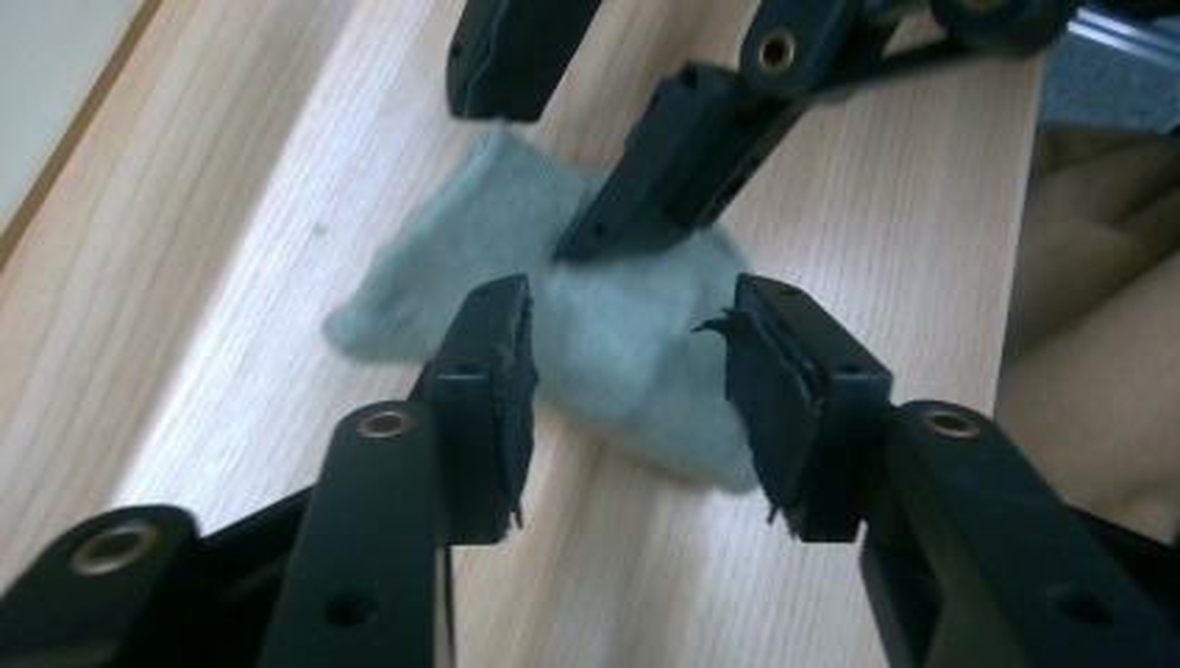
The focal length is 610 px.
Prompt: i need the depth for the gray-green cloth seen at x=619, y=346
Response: 119 mm

